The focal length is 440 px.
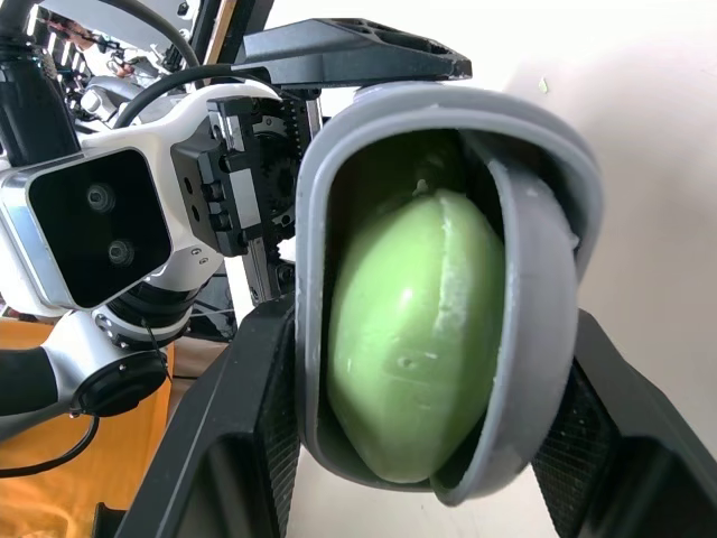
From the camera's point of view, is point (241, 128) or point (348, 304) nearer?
point (348, 304)

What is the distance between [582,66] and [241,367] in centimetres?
15.5

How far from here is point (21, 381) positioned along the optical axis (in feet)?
0.91

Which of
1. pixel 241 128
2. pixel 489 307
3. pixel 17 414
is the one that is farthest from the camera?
pixel 17 414

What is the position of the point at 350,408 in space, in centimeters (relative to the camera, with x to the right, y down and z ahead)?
(-0.2, 2.0, 6.3)

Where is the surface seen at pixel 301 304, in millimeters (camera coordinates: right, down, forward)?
(-9, 5, 64)

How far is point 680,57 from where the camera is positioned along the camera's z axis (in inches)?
4.92

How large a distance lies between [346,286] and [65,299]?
9.4 cm

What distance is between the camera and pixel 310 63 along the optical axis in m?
0.10

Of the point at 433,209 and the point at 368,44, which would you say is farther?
the point at 368,44

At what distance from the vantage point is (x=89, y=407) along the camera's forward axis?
297 millimetres

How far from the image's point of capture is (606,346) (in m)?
0.07

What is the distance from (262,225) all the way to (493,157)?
100 mm

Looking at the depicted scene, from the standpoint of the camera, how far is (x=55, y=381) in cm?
29.1

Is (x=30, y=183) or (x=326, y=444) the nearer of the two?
(x=326, y=444)

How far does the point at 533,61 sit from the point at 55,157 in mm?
168

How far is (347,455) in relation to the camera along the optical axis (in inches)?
2.81

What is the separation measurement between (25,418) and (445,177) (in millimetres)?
336

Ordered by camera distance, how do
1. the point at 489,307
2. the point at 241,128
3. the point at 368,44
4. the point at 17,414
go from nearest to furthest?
the point at 489,307
the point at 368,44
the point at 241,128
the point at 17,414

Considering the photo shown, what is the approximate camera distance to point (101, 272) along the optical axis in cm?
12.5

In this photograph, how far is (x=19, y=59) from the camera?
110mm

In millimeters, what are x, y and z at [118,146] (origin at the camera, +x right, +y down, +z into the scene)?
(-75, -38, 134)
